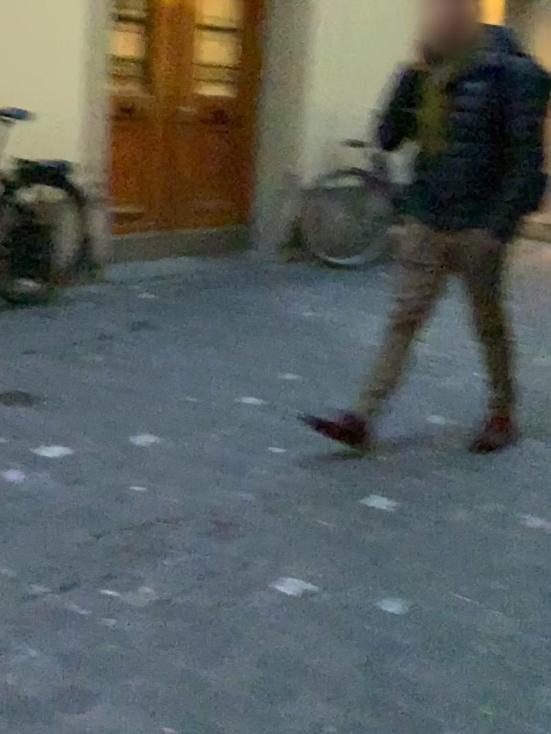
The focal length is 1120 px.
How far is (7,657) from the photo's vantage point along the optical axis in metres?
2.47

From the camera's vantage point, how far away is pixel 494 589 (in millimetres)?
2945

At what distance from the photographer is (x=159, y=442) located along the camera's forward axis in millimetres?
3939

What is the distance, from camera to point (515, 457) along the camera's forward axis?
4.02m

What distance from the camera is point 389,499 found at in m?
3.55

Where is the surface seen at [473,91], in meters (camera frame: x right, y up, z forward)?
(0.66, 0.92, 3.72)

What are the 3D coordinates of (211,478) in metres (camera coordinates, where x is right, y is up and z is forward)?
(-0.21, -0.36, 3.63)

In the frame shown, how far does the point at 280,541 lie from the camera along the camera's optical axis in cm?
317

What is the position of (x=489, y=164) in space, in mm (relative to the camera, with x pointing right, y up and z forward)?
(729, 692, 3838)

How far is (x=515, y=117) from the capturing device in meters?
3.82

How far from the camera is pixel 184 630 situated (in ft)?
8.61

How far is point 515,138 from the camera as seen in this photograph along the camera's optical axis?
3.87 m
